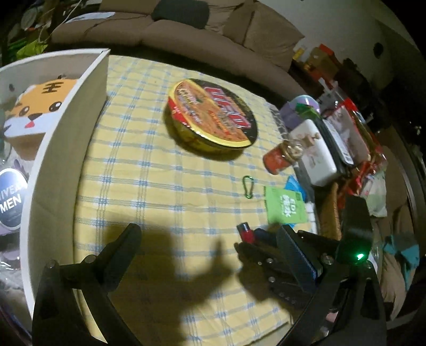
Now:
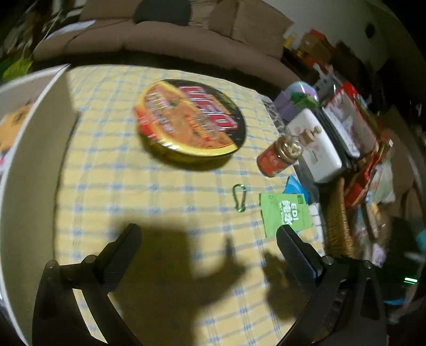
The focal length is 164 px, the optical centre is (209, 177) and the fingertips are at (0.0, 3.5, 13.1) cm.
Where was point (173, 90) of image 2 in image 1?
[199, 89]
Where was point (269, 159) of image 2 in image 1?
[274, 158]
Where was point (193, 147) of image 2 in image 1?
[216, 137]
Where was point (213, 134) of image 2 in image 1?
[232, 129]
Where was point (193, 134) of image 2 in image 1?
[216, 128]
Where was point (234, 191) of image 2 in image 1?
[244, 181]
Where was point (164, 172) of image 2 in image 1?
[187, 157]
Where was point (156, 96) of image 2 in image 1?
[185, 91]
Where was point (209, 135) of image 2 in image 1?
[228, 130]
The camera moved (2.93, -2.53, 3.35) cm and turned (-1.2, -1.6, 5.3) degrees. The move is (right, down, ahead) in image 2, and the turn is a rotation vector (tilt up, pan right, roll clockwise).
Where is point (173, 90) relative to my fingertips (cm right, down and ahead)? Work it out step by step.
In image 1: (199, 89)
Lens distortion: too large to triangulate
Depth by eye ≈ 22.2 cm
Right of the camera ≈ -5.5 cm
Down from the camera ≈ -13.3 cm
From the fingertips = (right, down, depth) - fingertips = (-5.5, -13.3, 22.2) - (0.0, 3.5, 13.1) = (-5.5, -16.8, 9.1) cm
Between the fingers? no
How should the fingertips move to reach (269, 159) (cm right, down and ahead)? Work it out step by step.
In image 1: (274, 158)
Lens distortion: too large to triangulate
Depth by eye ≈ 25.5 cm
Right of the camera ≈ 9.9 cm
Down from the camera ≈ -2.9 cm
From the fingertips = (right, down, depth) - fingertips = (9.9, -2.9, 25.5) - (0.0, 3.5, 13.1) = (9.9, -6.4, 12.4) cm
Between the fingers? no
